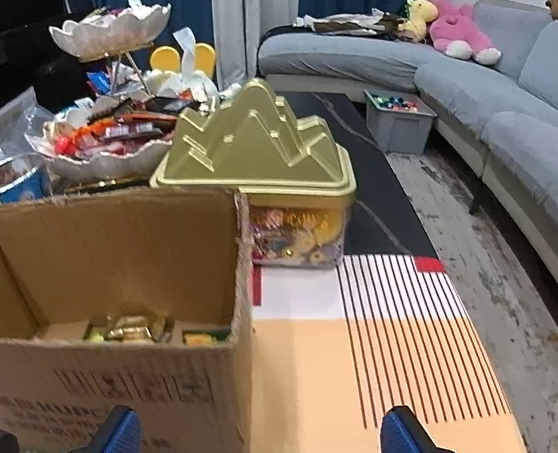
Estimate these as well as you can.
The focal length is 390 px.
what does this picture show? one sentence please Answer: a living room table with an open box, a tub with a gold mountain-shaped lid and a tiered dish of wrapped snacks, with a grey sofa and plush toys behind.
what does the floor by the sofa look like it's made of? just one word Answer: wood
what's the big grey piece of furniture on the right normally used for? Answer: it's used for sitting or lounging on.
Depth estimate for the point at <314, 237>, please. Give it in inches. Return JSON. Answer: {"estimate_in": 15.8}
